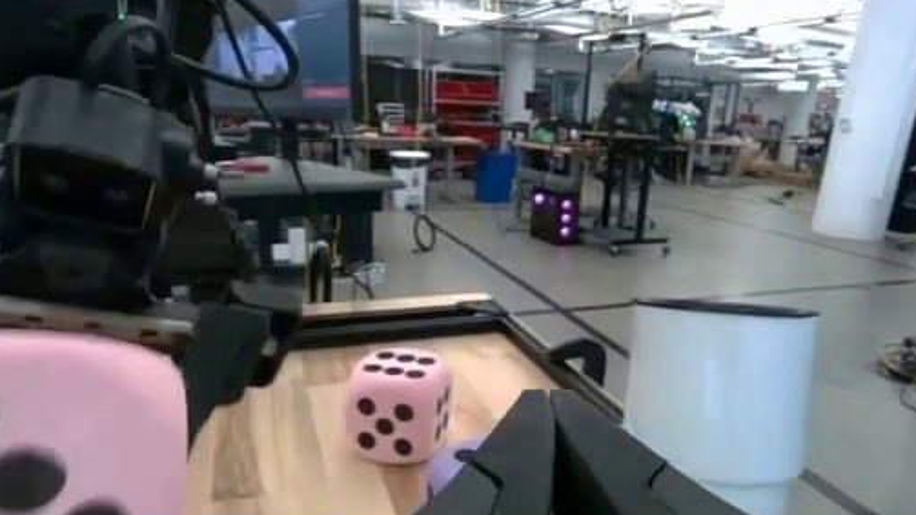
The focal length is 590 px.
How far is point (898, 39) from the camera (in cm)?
444.8
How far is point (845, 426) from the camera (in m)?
2.327
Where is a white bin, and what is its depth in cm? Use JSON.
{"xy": [723, 353], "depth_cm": 31.3}
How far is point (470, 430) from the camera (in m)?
0.576
